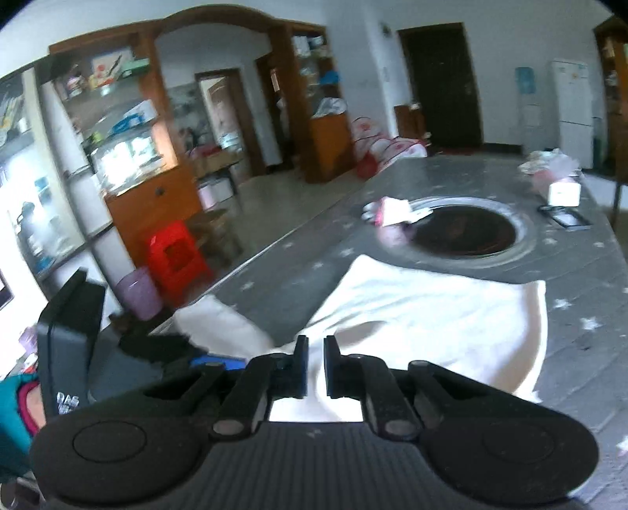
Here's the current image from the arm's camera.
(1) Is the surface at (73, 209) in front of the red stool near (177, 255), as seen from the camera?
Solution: yes
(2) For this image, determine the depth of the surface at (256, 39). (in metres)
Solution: around 3.549 m
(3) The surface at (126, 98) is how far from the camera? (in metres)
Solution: around 1.647 m
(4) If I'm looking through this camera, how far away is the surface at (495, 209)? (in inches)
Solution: around 21.2 in
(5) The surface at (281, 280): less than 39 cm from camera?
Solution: no
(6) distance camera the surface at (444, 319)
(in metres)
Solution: around 0.315 m
